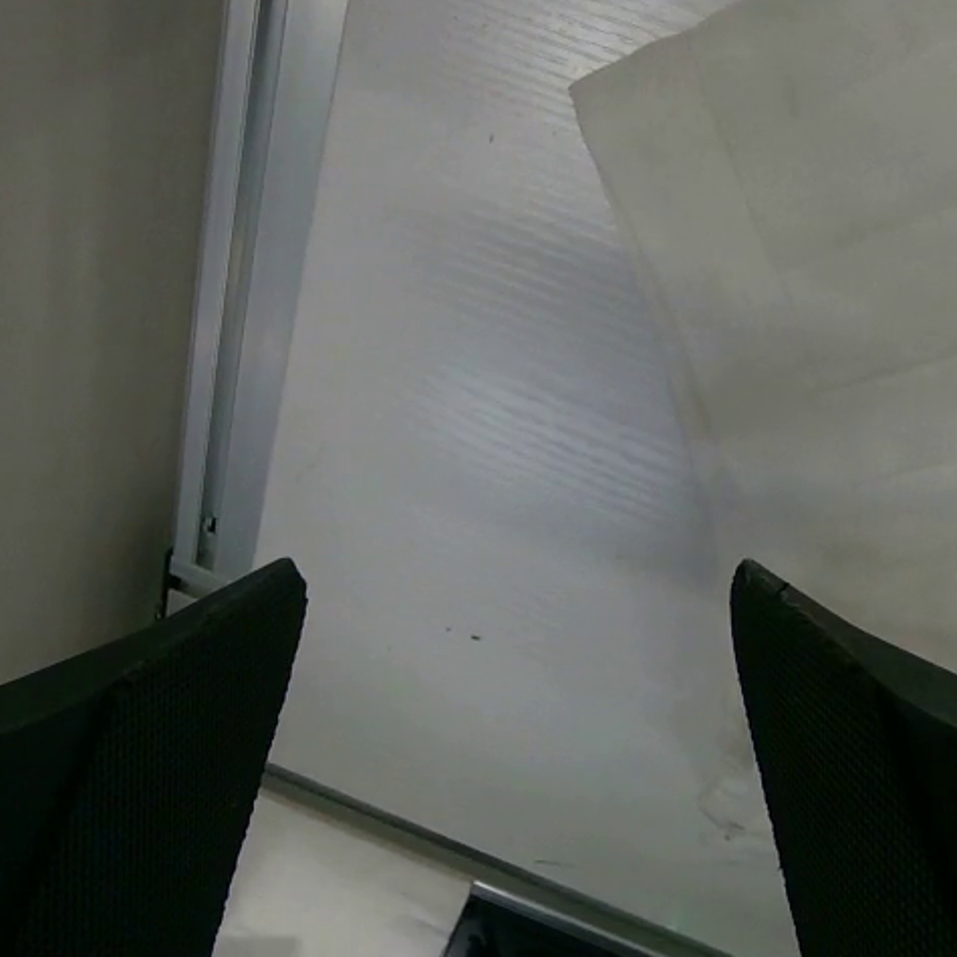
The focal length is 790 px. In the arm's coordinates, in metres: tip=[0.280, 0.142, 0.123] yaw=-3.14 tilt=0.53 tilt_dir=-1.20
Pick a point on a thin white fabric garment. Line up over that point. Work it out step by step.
Thin white fabric garment: pixel (899, 202)
Where the gripper would land: (600, 401)
Offset right in the image ≈ 0.079 m
Offset up in the image ≈ 0.062 m
Image right, in the arm's axes = (cos(yaw), sin(yaw)) = (cos(-3.14), sin(-3.14)) = (-1.000, -0.002)
Image up, in the arm's axes = (-sin(yaw), cos(yaw)) = (0.002, -1.000)
Move = offset right × image right + offset up × image up = 0.079 × (-1.000, -0.002) + 0.062 × (0.002, -1.000) = (-0.079, -0.062) m
New position = tip + move = (0.280, 0.142) + (-0.079, -0.062) = (0.201, 0.080) m
Length of the move = √((-0.079)² + (-0.062)²) = 0.100 m
Already lined up (within 0.02 m)? 0.100 ≥ 0.02, so no
